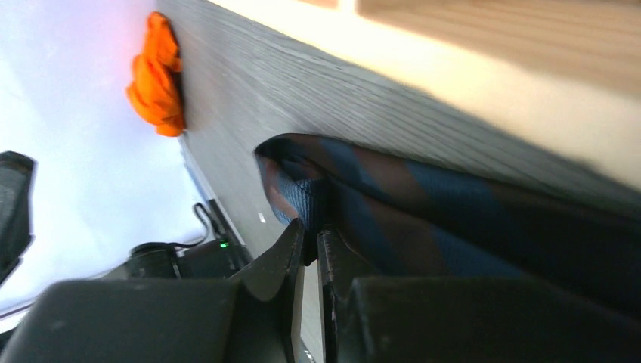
- closer to viewer the point at (154,252) vs the point at (555,336): the point at (555,336)
- depth of the point at (335,107): 141 mm
- nearest pick (the point at (15,120), the point at (609,213)): the point at (609,213)
- sensor-to-point at (271,181) distance: 160 mm
- line length the point at (15,120) to the point at (271,181): 562 mm
